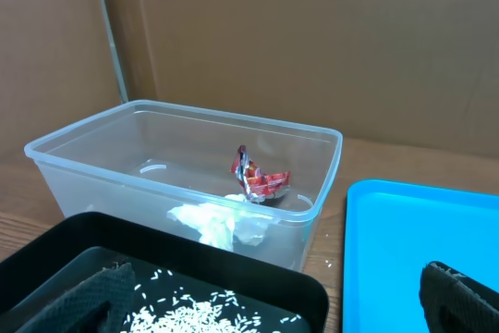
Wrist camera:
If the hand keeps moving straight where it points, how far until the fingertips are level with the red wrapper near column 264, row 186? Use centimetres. approximately 22.8 centimetres
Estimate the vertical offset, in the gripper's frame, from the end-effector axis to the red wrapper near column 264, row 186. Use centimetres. 9.9 centimetres down
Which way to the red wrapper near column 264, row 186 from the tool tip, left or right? left
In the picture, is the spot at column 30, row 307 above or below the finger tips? below
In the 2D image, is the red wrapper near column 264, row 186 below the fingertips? no
